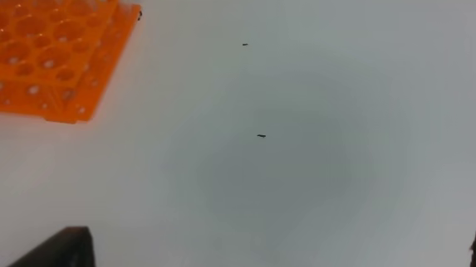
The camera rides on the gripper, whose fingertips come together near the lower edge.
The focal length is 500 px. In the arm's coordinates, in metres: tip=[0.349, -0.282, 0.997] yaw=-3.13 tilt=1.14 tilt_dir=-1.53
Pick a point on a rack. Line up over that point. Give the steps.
Rack: pixel (58, 40)
Going straight down, the gripper lands: below the picture
Gap right in the picture ≈ -0.194 m
Gap up in the picture ≈ 0.321 m
Picture right, in the arm's axes = (cos(yaw), sin(yaw)) = (cos(-3.13), sin(-3.13)) = (-1.000, -0.012)
Picture up, in the arm's axes = (-sin(yaw), cos(yaw)) = (0.012, -1.000)
Move = gap right × picture right + gap up × picture up = -0.194 × (-1.000, -0.012) + 0.321 × (0.012, -1.000) = (0.198, -0.319) m
New position = tip + move = (0.349, -0.282) + (0.198, -0.319) = (0.547, -0.601) m
Distance to move = √(0.198² + (-0.319)²) = 0.375 m
Lined up already (within 0.02 m)? 0.375 ≥ 0.02, so no
